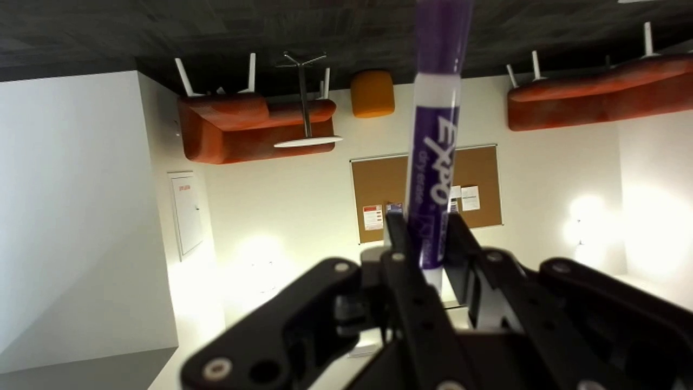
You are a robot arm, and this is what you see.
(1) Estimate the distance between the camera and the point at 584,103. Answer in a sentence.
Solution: The point at 584,103 appears at a camera distance of 465 cm.
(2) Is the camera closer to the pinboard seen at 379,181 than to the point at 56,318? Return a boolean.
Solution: False
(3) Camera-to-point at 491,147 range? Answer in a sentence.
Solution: The camera is separated from the point at 491,147 by 482 cm.
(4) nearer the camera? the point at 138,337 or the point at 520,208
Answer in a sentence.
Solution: Between the point at 138,337 and the point at 520,208, the one that comes first in depth is the point at 138,337.
